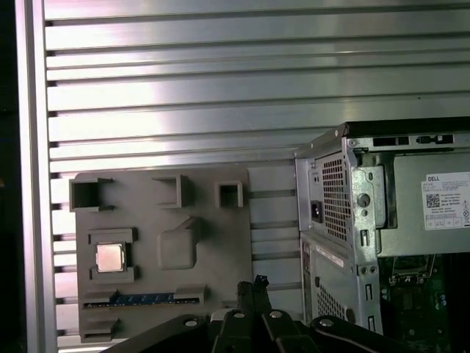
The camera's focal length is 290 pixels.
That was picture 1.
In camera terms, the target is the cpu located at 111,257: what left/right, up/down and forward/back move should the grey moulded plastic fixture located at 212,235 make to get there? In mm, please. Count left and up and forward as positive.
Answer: (122, -24, -17)
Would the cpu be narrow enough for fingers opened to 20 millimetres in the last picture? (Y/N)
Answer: N.
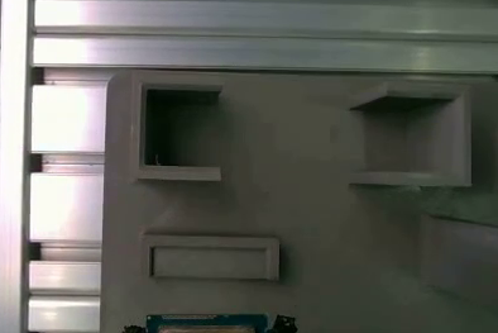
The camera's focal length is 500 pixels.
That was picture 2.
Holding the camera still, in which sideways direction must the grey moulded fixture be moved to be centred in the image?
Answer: left
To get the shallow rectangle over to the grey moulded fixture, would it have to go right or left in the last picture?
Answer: right
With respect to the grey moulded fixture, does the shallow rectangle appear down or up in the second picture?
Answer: down
